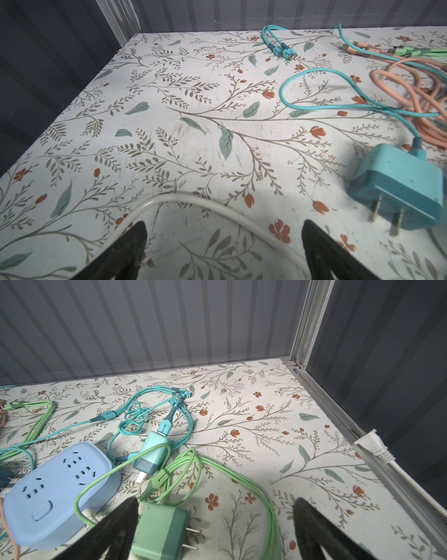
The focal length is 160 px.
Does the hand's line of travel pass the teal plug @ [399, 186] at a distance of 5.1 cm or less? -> no
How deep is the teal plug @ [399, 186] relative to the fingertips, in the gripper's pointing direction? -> 1.9 cm
